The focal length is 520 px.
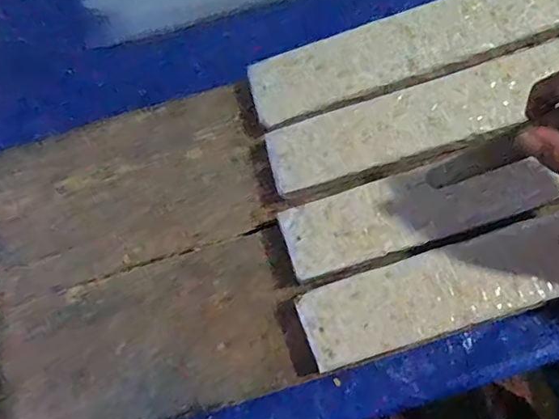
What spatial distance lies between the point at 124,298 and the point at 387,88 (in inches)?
12.61

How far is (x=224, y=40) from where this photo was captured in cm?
69.2

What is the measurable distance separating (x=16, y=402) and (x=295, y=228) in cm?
30.1

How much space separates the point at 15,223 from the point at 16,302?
76mm

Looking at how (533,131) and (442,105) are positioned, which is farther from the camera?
(442,105)

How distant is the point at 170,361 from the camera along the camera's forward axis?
512 mm

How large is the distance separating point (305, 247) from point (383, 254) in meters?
0.07

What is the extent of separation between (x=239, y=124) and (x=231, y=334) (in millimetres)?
202

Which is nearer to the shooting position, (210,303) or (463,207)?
(463,207)

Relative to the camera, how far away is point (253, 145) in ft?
1.74

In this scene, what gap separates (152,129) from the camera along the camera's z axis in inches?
22.81

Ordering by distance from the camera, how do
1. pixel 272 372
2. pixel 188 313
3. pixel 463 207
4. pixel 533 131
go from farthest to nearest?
pixel 188 313
pixel 272 372
pixel 463 207
pixel 533 131

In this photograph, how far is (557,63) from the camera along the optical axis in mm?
434

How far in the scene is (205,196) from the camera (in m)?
0.54

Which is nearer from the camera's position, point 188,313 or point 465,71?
point 465,71

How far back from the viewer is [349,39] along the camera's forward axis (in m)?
0.49

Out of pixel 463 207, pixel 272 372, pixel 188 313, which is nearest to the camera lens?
pixel 463 207

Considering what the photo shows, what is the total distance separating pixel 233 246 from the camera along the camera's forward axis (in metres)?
0.52

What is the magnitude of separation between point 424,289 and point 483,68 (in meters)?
0.21

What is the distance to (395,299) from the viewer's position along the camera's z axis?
1.390ft

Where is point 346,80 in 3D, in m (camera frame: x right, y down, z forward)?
(0.063, -0.122, 0.484)

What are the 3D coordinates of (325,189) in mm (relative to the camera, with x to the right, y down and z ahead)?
(42, -18, 469)

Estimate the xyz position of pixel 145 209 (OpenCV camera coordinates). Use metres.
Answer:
(-0.128, -0.001, 0.547)
